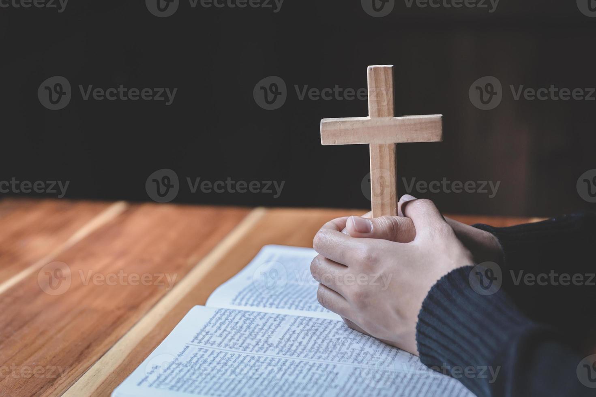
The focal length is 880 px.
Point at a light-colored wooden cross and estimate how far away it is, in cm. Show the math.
Position in the image: (381, 136)
Edges: (379, 66), (384, 215)
Size in pixels = sqrt((384 - 379)^2 + (215 - 66)^2) = 149 px
Actual size: about 10.4 cm
Depth = focal length * actual size / size in pixels = 880 * 10.4 / 149 = 61.4 cm
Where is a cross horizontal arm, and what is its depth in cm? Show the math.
Position in the image: (381, 130)
Edges: (320, 132), (442, 127)
Size in pixels = sqrt((442 - 320)^2 + (132 - 127)^2) = 122 px
Actual size: about 8.5 cm
Depth = focal length * actual size / size in pixels = 880 * 8.5 / 122 = 61.3 cm
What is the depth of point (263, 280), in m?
0.701
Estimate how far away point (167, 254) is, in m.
0.782
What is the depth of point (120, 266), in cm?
75.8
